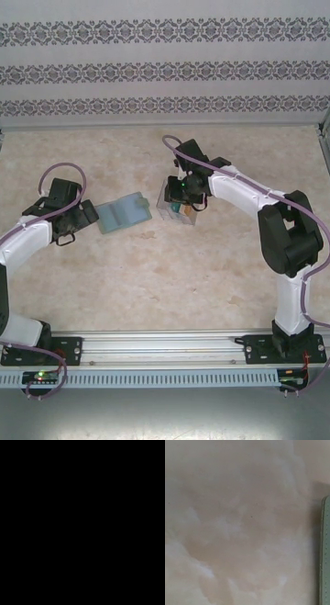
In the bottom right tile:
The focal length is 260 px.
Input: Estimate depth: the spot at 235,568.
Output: It's roughly 15.8 centimeters from the lens.
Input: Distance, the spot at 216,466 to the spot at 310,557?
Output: They're about 8.4 centimeters apart.
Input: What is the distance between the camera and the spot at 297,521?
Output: Roughly 16.9 centimeters from the viewpoint.
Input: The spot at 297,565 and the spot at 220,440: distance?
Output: Estimated: 9.3 centimeters.
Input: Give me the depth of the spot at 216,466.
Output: The depth is 15.9 centimeters.
